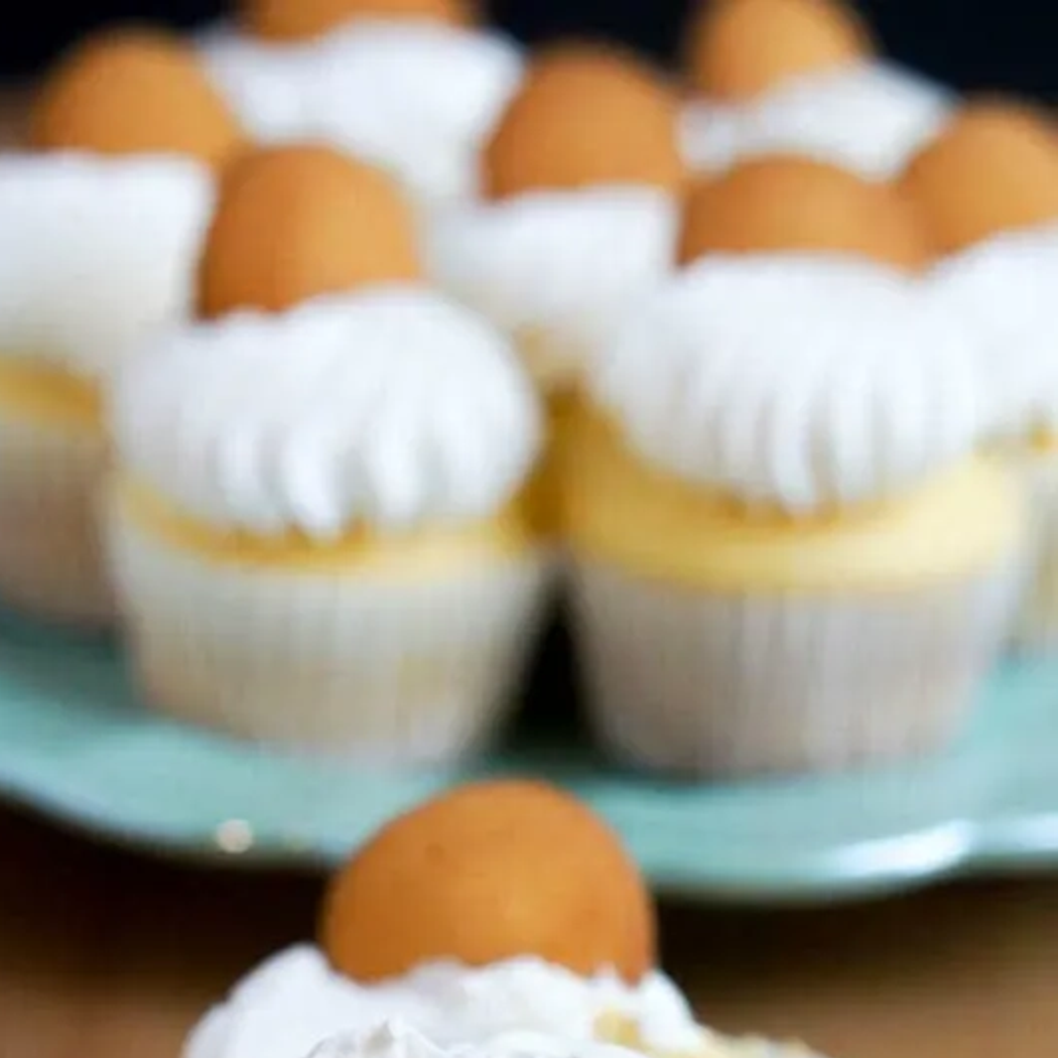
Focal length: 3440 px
Q1. Give me the width of the blurred cupcake at pixel 787,493, please. (in inches) A rough figure will do.
A1. Something like 3 in.

